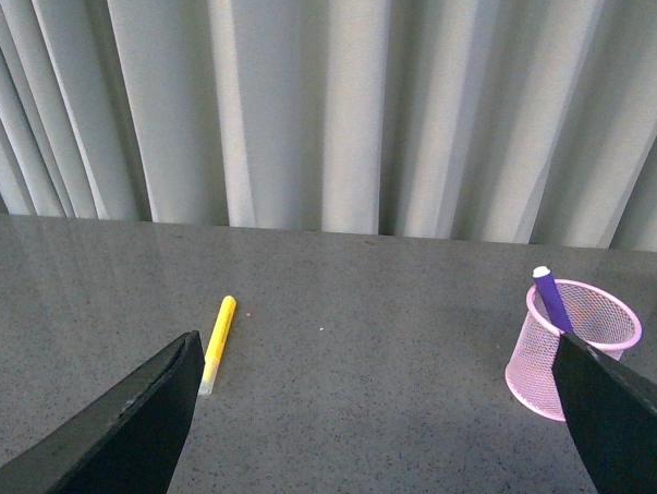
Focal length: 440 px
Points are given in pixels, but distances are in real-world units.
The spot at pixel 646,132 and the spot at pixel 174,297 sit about 0.637 m from each other.
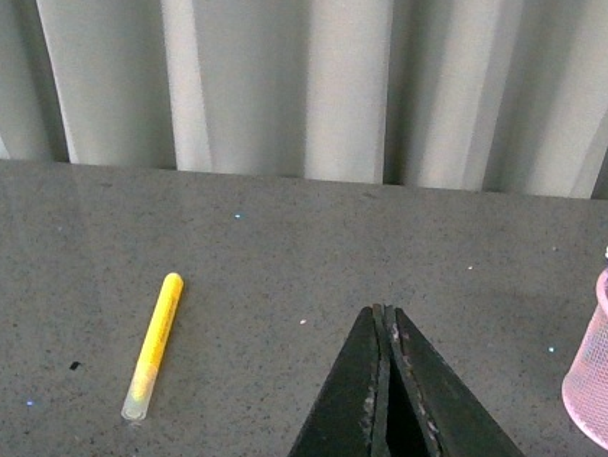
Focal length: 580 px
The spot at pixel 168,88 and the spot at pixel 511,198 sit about 0.401 m from each other.
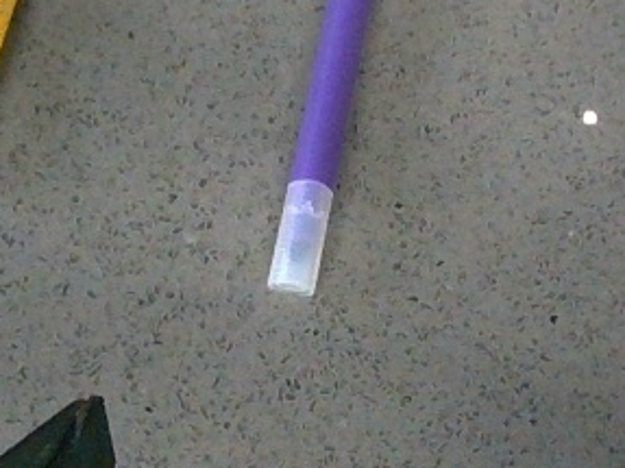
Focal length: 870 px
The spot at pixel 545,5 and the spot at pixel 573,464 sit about 0.169 m from each other.
